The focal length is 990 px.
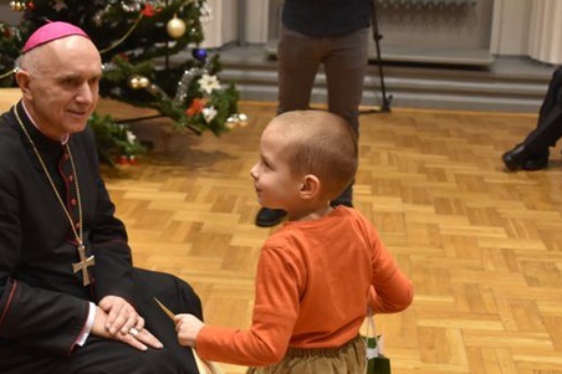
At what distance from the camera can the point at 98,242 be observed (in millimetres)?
2879

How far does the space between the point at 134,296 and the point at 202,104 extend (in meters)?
2.96

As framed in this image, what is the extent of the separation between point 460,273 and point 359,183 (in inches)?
55.1

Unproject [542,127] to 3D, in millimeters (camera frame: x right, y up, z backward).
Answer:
(1596, 364, -6031)

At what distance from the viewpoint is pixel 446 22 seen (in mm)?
8797

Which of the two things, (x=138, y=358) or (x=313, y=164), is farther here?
(x=138, y=358)

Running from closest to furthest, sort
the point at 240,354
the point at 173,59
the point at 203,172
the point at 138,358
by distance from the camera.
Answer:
the point at 240,354 < the point at 138,358 < the point at 203,172 < the point at 173,59

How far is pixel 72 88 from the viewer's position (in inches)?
98.6

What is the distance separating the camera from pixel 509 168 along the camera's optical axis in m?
6.06

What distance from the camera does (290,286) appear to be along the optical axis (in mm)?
2069

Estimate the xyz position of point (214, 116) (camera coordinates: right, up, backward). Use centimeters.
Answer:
(-39, 41, -576)

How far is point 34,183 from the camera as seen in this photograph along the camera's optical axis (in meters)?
2.55

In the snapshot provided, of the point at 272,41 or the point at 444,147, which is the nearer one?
the point at 444,147

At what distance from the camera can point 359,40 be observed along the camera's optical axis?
4.70 metres

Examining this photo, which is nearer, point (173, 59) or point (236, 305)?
point (236, 305)

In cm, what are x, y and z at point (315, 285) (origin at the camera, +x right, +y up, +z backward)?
(7, -21, -212)

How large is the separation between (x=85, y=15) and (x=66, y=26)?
10.4ft

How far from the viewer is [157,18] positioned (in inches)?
218

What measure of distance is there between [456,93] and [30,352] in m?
5.73

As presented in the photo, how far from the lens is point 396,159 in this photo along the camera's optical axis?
619 centimetres

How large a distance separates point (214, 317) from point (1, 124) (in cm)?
151

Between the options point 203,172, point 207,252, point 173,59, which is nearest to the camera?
point 207,252

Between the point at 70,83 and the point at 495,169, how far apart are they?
4017 millimetres
